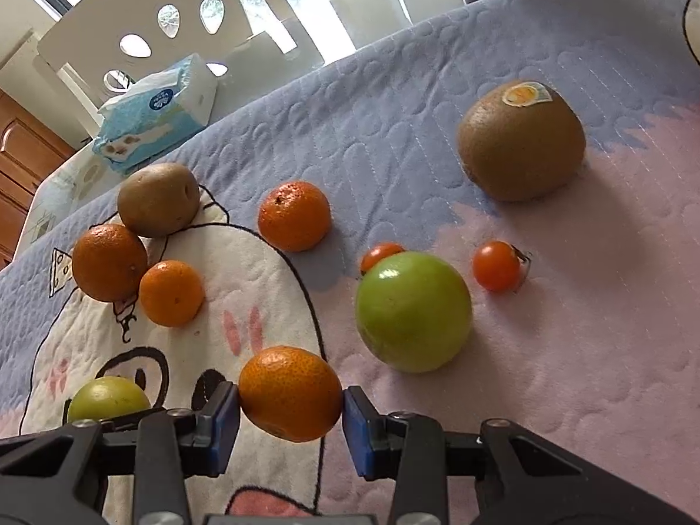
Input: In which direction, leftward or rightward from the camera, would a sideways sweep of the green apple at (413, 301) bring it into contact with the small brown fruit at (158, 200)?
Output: leftward
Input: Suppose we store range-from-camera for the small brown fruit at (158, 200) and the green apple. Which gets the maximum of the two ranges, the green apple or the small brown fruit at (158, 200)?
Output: the small brown fruit
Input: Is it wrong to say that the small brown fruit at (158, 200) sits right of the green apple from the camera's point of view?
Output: yes
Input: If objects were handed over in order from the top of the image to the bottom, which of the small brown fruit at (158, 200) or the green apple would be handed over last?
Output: the green apple
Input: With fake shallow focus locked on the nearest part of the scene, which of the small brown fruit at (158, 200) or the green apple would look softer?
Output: the small brown fruit
